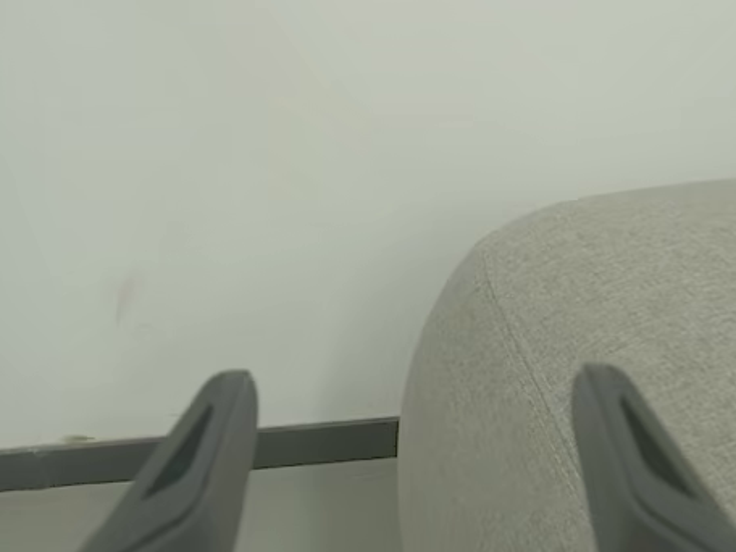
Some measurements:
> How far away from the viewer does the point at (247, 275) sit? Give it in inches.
25.6 inches.
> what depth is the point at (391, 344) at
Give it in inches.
27.1 inches.
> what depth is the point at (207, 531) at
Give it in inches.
3.3 inches.
